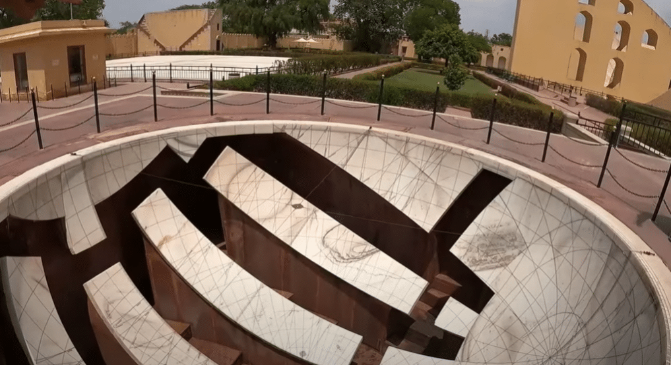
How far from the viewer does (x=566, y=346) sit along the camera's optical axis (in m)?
7.43

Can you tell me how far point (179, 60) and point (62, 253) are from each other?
73.1 ft

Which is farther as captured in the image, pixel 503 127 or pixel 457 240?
pixel 503 127

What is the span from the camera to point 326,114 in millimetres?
12703

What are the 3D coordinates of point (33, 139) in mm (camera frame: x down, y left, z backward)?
(-802, 5610, -9380)

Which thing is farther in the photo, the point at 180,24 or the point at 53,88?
the point at 180,24

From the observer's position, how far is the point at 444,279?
11.2 m

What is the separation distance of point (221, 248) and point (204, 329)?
2411 mm

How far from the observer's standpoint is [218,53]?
36.2m

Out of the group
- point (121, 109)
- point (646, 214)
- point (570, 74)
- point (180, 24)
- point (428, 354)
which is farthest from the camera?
point (180, 24)

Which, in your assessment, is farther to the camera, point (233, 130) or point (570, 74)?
point (570, 74)

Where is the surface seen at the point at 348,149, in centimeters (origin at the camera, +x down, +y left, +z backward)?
(-72, -29, -1121)

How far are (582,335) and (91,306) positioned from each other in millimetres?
7795

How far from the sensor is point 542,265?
8.60 meters

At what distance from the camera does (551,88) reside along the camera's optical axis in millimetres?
28024

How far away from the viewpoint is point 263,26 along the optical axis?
40.6 metres

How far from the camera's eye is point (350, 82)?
16.3m

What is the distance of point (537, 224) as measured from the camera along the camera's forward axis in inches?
351

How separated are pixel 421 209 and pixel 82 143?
6644 millimetres

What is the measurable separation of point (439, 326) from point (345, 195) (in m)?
3.57

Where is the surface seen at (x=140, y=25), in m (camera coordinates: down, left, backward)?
(-12.06, 14.92, -38.75)

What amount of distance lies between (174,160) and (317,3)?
32.7 m

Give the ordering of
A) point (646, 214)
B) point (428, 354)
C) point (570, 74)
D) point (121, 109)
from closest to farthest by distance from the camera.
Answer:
point (646, 214)
point (428, 354)
point (121, 109)
point (570, 74)
